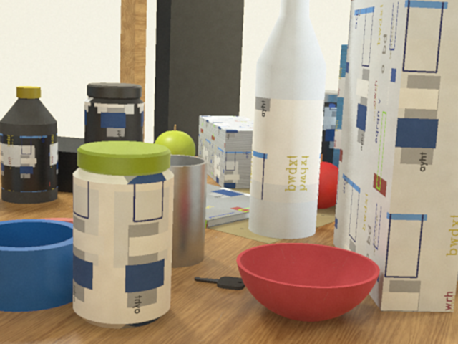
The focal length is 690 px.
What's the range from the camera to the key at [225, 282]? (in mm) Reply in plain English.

Around 598 mm.

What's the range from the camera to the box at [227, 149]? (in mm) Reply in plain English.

Around 983 mm.

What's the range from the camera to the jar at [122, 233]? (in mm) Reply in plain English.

Around 483 mm.

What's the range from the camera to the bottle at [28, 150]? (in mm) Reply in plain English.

Around 847 mm.

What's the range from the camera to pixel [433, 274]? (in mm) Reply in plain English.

Around 553 mm.

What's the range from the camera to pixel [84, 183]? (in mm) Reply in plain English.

Around 485 mm.

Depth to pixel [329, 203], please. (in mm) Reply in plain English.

I'd estimate 875 mm.

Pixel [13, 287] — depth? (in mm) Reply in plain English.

About 521 mm.

